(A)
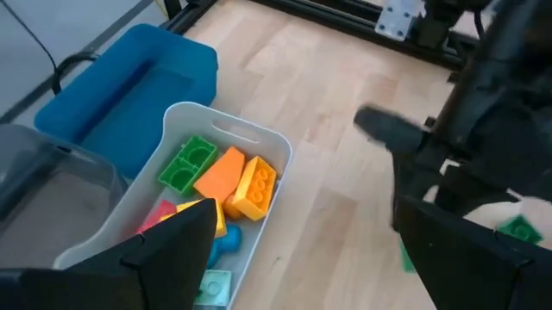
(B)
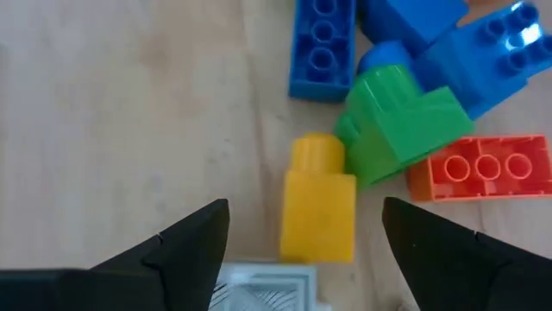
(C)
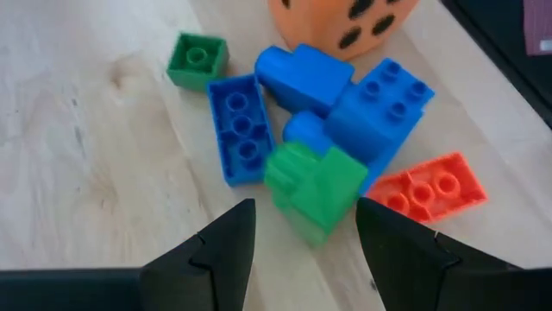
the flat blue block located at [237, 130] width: 3.2 cm.
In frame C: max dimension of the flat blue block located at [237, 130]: 6.7 cm.
